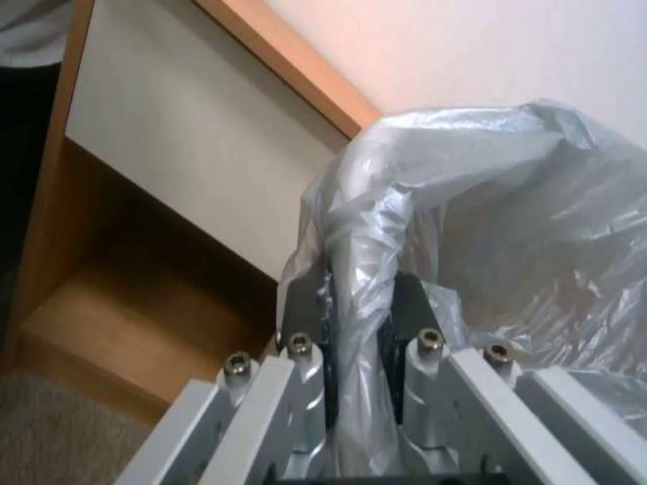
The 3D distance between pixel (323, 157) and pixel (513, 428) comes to 29 centimetres.
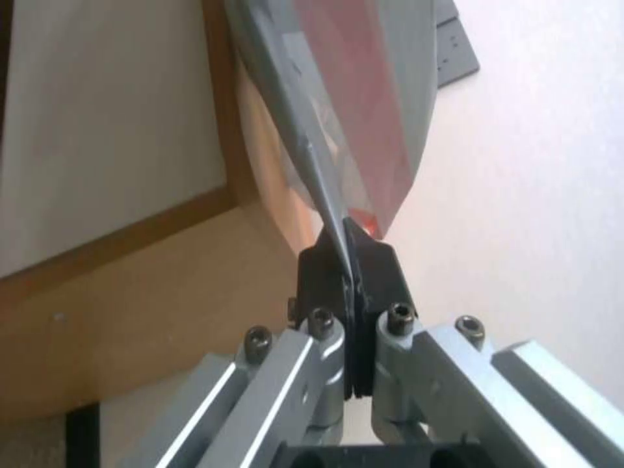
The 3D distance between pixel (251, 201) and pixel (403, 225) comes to 35 centimetres.
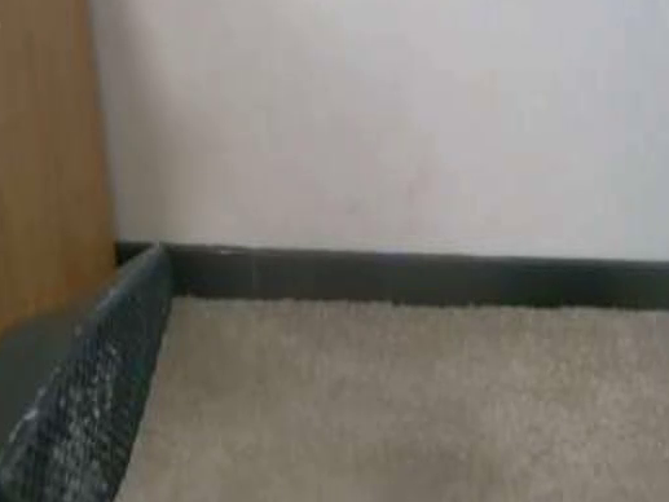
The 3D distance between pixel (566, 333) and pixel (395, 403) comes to 24 centimetres.
